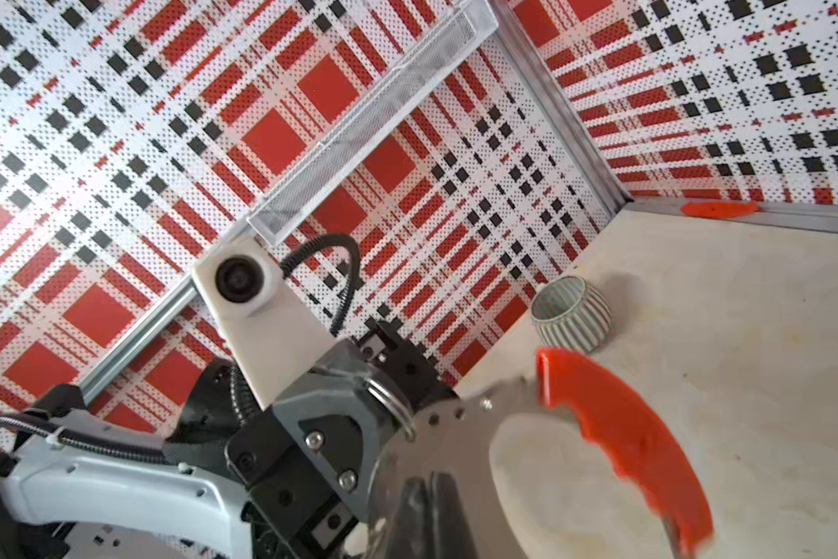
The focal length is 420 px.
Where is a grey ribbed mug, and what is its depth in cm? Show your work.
Pixel: (579, 310)
Opposite edges: (549, 283), (593, 349)
Span in the image = sqrt((593 - 549)^2 + (349 - 283)^2) = 79 px
Physical span ≈ 10.9 cm
Distance = focal length * physical span / span in the image = 420 * 10.9 / 79 = 57.9 cm
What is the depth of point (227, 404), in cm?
25.8
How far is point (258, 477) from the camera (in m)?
0.187
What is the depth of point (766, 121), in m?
0.499
